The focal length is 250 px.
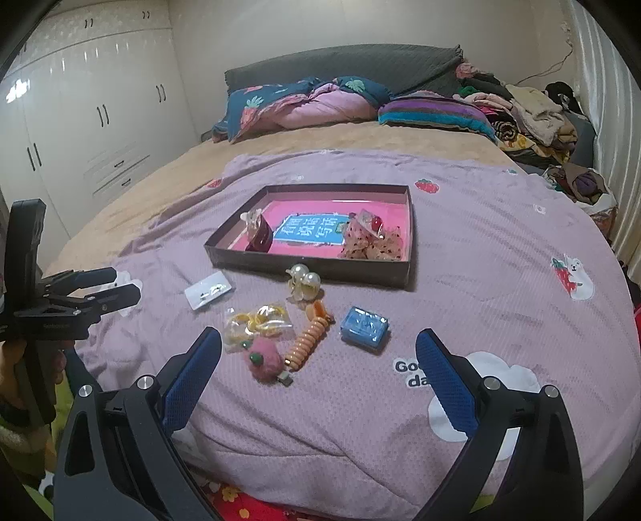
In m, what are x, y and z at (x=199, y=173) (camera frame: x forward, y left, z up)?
(0.897, 0.497, 0.375)

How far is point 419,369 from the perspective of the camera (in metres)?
0.206

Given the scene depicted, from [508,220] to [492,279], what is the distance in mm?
182

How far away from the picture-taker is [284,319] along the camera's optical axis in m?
0.275

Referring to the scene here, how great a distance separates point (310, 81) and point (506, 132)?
1286 millimetres

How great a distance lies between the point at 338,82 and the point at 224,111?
165.6 centimetres

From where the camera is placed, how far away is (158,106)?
1.817m

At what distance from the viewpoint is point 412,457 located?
0.146 metres

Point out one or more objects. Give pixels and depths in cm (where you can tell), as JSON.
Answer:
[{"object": "white wardrobe", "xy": [80, 120]}, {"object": "pink felt clip", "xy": [265, 357], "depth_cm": 21.4}, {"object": "blue box", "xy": [365, 329], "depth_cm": 23.3}, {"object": "shallow dark tray", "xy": [347, 270], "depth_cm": 29.6}, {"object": "orange spiral tie", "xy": [311, 339]}, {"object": "white earring card", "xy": [208, 295], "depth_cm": 31.1}]

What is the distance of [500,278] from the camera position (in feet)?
0.865

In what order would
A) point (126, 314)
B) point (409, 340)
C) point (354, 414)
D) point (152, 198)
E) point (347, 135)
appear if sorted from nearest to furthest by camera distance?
1. point (354, 414)
2. point (409, 340)
3. point (126, 314)
4. point (152, 198)
5. point (347, 135)

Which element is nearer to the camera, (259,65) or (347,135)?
(347,135)

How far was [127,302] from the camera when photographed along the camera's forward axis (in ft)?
0.515

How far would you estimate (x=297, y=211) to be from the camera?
474 millimetres

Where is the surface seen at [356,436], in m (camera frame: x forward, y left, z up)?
(0.169, -0.032, -0.146)

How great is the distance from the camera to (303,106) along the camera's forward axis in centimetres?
118.6

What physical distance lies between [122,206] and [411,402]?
1.233 meters

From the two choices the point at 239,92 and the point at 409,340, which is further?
the point at 239,92
